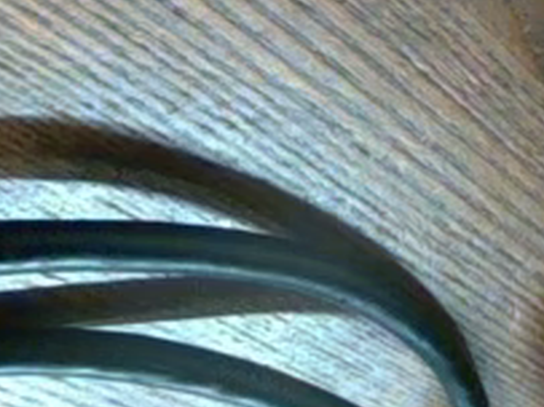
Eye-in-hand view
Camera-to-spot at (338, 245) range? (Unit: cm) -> The camera is 11.2 cm from the spot at (338, 245).
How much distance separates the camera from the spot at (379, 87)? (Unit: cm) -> It's 9.8 cm away.
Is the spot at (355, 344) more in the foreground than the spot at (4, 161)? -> no
